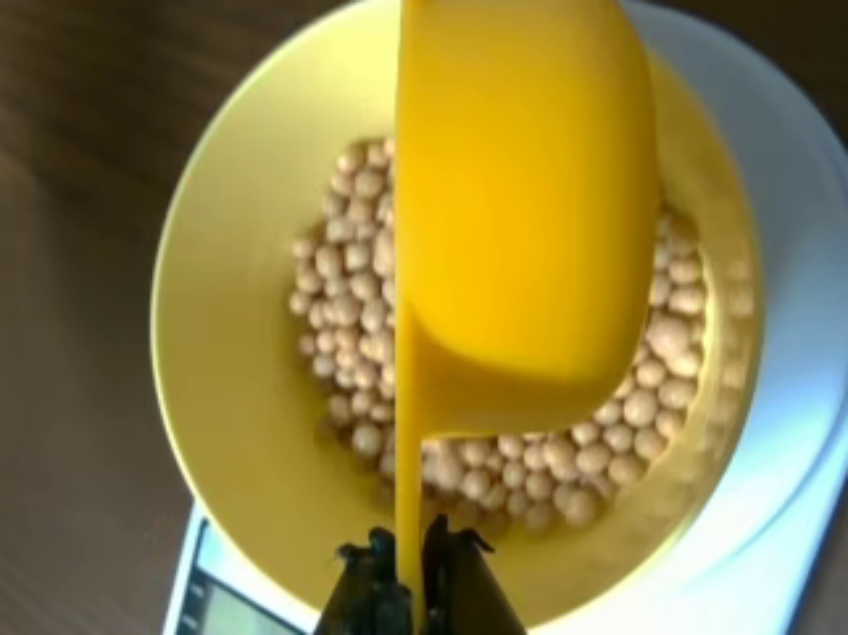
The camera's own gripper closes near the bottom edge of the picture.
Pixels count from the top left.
If the end effector wanted to touch the scoop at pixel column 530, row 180, how should it shift along each of its own axes? Give it in mm.
Answer: Should be 16 mm right, 45 mm up and 20 mm forward.
Still short of the bowl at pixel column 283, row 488 after the jaws advance 100 mm straight ahead? True or false?
Answer: False
Should the hand be moved left or right to match up with the bowl?
Answer: Pretty sure it's left.
